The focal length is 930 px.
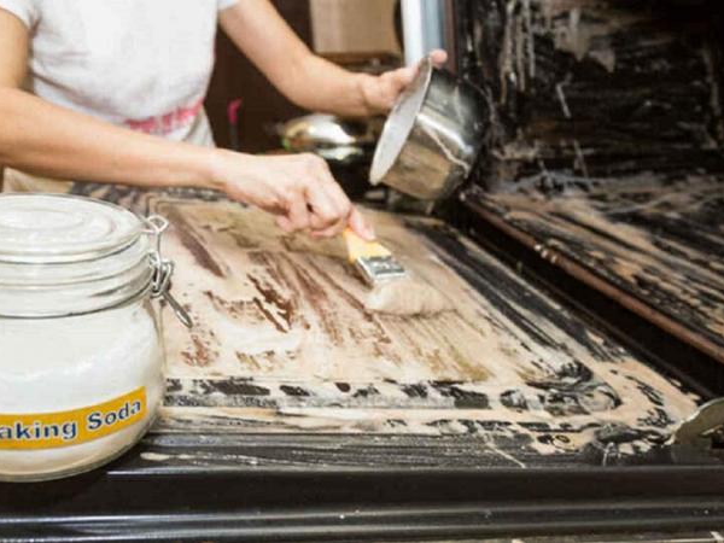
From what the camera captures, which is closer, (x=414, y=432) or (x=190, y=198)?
(x=414, y=432)

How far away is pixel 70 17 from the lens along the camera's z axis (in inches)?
51.0

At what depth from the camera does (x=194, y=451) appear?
64 centimetres

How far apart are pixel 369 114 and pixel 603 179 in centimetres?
39

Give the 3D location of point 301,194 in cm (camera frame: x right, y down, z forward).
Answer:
(-7, -8, 101)

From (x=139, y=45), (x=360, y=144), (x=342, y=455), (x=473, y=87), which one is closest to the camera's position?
(x=342, y=455)

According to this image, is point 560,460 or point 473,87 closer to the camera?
point 560,460

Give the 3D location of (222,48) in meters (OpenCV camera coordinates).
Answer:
(-0.40, -0.64, 2.66)

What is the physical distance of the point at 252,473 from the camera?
0.62 m

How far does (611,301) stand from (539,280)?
16 cm

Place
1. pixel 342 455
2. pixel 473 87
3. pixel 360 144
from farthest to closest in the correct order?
pixel 360 144, pixel 473 87, pixel 342 455

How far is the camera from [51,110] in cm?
110

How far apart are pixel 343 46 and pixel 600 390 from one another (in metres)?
2.02

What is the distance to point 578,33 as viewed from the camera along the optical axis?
4.51 ft

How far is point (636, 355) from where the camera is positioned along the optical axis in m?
0.95

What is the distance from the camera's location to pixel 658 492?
26.9 inches

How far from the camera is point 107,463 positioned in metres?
0.61

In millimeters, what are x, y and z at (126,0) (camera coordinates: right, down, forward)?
(-351, -402, 1368)

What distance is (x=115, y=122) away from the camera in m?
1.43

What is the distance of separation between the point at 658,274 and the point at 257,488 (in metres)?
0.63

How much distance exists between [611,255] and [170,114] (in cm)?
74

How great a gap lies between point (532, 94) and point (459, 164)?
0.94 ft

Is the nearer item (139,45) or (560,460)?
(560,460)
